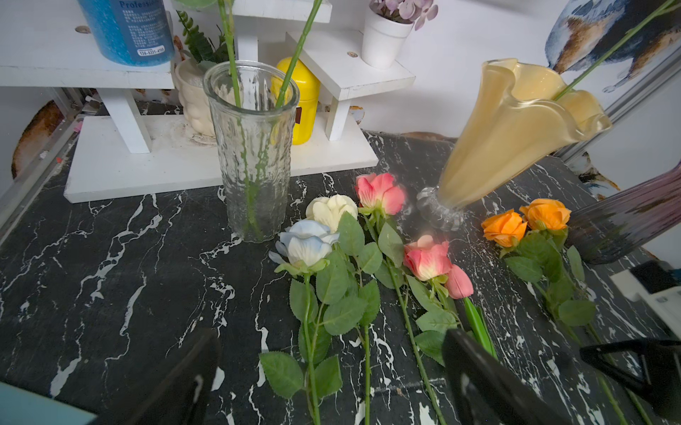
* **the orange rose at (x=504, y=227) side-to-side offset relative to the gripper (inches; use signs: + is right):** 11.6
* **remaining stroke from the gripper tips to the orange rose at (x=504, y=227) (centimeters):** 28.6
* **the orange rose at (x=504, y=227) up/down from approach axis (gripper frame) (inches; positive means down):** 4.9
